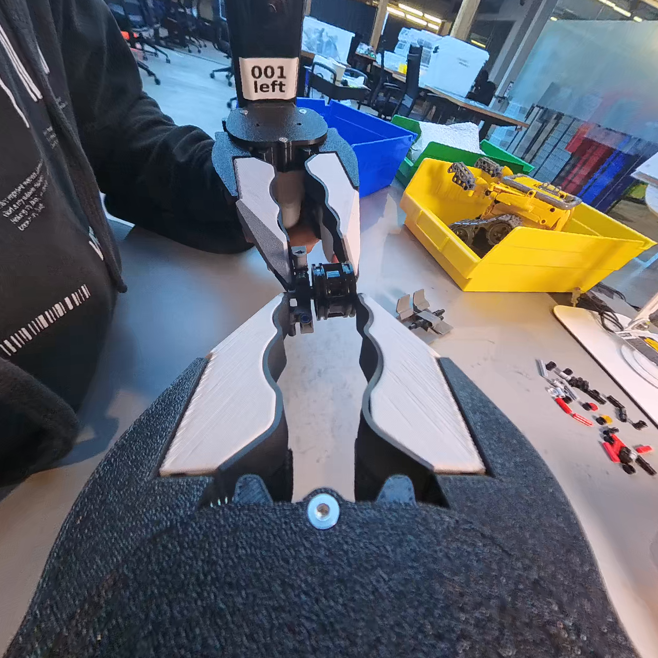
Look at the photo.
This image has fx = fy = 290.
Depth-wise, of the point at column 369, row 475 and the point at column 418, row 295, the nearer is the point at column 369, row 475.
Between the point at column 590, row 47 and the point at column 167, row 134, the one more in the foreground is the point at column 167, row 134.
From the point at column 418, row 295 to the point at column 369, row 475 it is 20.9 cm.
